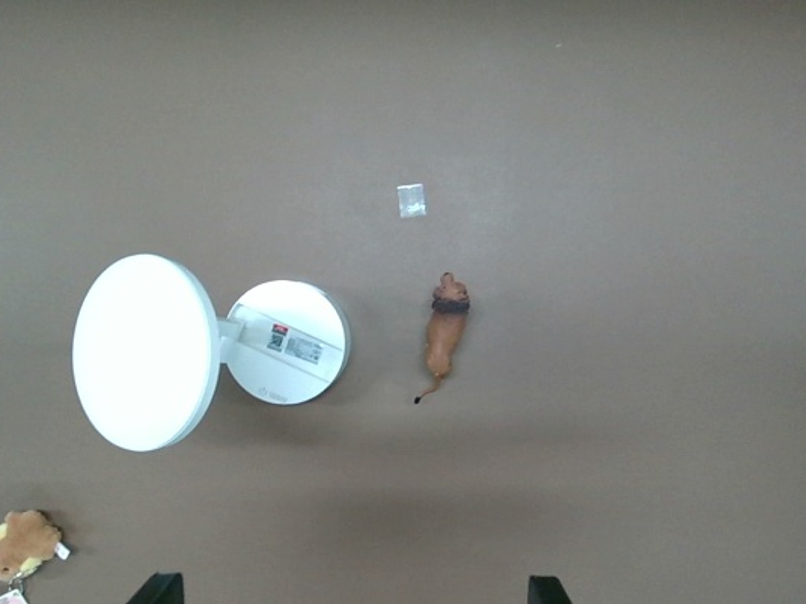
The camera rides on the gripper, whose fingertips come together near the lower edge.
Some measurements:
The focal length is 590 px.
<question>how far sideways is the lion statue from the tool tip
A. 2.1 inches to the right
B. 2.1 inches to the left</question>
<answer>A</answer>
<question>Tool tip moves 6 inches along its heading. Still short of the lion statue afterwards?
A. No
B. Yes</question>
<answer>B</answer>
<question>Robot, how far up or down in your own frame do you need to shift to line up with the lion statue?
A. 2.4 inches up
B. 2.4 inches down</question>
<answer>A</answer>
